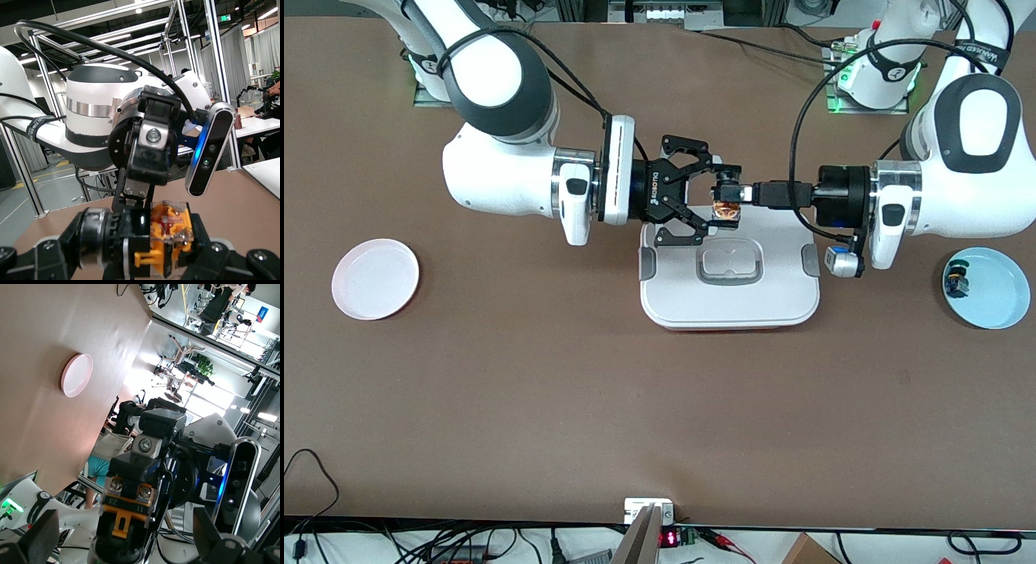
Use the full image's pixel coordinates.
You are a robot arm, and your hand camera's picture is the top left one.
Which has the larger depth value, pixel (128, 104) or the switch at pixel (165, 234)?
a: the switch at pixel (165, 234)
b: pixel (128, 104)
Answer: b
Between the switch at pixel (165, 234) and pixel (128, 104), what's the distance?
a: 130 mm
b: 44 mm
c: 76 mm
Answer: a
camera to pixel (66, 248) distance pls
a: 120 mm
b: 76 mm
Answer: a
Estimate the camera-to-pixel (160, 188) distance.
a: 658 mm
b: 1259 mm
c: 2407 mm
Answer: b
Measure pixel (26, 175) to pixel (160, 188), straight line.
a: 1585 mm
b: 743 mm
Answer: b
